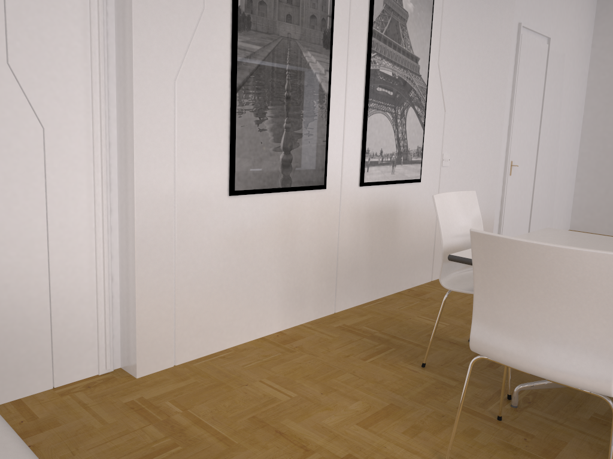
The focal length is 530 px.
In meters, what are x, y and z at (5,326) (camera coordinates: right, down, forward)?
(-1.30, 0.47, 2.30)

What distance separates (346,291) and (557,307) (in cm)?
215

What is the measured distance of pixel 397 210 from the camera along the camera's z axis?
4.08 metres

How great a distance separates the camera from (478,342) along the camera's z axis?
1912mm

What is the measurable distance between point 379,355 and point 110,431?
1.49m

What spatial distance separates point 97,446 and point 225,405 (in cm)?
56

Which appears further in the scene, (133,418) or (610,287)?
(133,418)

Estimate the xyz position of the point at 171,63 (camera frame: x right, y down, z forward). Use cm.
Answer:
(-64, -74, 252)

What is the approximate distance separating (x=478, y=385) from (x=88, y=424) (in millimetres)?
1841

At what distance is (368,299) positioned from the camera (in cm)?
396

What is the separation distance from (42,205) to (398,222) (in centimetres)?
259

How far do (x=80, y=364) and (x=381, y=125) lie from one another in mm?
2431

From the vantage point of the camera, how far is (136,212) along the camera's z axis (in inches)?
98.0

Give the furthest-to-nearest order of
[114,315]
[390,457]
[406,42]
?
[406,42] > [114,315] > [390,457]

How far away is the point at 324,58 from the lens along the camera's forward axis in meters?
3.24

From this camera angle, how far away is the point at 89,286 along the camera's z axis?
8.36ft

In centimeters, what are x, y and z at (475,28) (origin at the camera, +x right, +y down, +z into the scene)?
(145, -163, 457)

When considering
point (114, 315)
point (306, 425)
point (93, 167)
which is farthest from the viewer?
point (114, 315)

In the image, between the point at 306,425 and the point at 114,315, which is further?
the point at 114,315

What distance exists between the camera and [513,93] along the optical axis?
563cm

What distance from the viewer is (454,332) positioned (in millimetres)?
3411

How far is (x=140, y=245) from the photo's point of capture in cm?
253

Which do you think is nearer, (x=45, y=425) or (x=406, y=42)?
(x=45, y=425)
